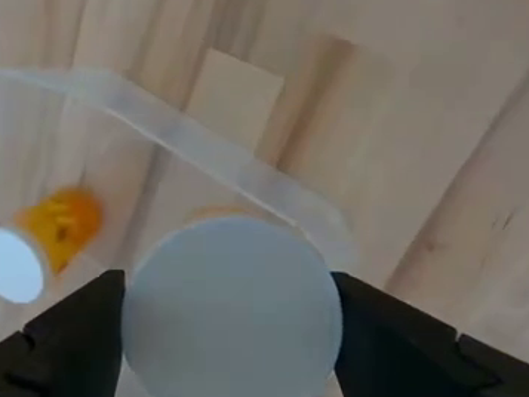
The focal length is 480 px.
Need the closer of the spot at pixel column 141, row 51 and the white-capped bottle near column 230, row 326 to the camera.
The white-capped bottle near column 230, row 326.

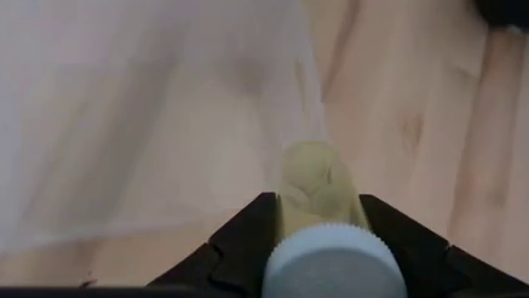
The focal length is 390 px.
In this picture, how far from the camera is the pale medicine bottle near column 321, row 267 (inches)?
2.6 inches.

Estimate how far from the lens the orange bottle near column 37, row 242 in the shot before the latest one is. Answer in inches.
8.6 inches.

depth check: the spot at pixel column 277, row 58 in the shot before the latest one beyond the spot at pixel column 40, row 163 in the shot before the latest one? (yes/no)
No.

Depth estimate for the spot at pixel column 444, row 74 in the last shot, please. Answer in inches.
13.6 inches.

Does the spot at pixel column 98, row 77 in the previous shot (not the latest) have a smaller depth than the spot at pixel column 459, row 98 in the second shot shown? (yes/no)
Yes.

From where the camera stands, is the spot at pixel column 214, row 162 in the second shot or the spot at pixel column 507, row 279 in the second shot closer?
The spot at pixel column 507, row 279 in the second shot.

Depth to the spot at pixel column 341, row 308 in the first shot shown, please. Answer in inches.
3.8 inches.

